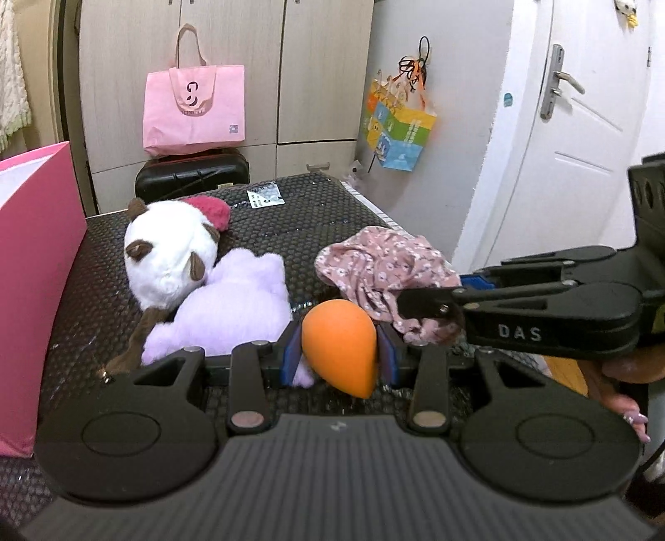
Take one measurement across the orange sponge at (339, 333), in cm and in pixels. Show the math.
Physical size ≈ 4.4 cm
Edge pixels: (339, 299), (339, 390)
Apparent size = 390 - 299 = 91 px
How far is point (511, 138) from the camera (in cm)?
63.5
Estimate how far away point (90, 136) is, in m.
0.720
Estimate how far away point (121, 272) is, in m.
0.237
